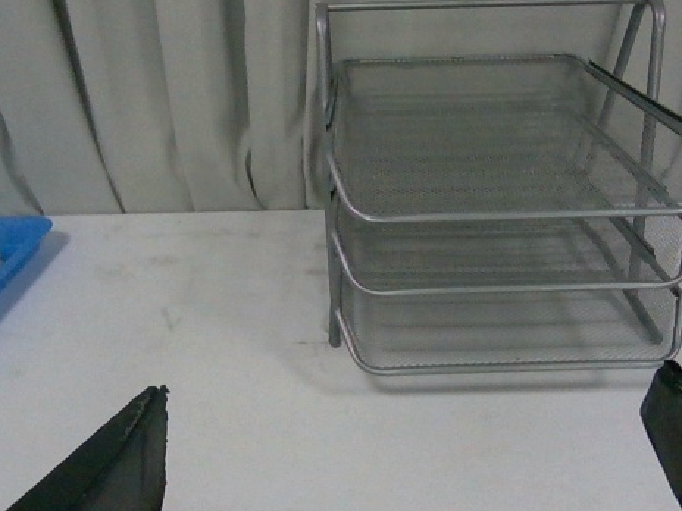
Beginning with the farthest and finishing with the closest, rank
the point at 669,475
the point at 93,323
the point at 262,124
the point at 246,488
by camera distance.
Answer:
the point at 262,124 → the point at 93,323 → the point at 246,488 → the point at 669,475

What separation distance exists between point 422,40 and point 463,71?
0.06 meters

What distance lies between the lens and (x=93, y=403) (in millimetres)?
475

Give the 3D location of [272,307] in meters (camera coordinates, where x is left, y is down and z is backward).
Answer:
(0.068, 0.052, -0.582)

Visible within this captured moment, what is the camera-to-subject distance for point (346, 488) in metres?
0.40

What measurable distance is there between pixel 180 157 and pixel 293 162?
5.47 inches

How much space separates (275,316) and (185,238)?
19.9 centimetres

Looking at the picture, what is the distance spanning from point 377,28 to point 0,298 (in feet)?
1.62

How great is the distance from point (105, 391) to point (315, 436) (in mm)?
186

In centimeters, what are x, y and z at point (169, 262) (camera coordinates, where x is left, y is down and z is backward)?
(19.3, 0.8, -65.9)

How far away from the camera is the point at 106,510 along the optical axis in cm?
7.7

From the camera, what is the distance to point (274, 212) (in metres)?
0.76

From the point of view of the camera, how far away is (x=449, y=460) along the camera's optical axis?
41.6cm

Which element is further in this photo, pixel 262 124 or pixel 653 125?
pixel 262 124

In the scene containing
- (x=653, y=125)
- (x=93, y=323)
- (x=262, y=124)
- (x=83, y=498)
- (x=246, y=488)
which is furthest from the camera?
(x=262, y=124)

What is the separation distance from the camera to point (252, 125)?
2.216 feet

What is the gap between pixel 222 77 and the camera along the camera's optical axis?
64.9cm

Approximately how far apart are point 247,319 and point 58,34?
373 millimetres

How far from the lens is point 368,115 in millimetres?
691

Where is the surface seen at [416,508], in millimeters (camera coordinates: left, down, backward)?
(-50, 166, -381)

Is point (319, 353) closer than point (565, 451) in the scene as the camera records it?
No

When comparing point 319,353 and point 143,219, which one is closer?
point 319,353

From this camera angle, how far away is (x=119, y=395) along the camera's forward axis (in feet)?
1.58
